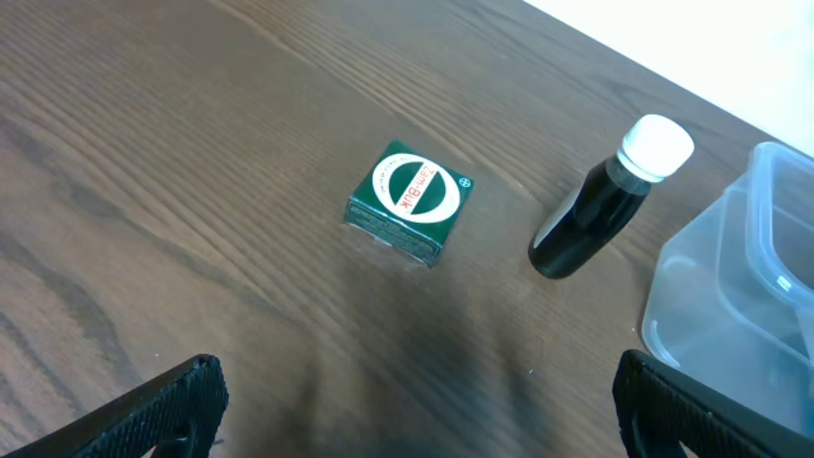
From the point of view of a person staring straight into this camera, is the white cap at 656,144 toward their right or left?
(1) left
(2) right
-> 1
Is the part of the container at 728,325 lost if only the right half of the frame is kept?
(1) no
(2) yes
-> 1
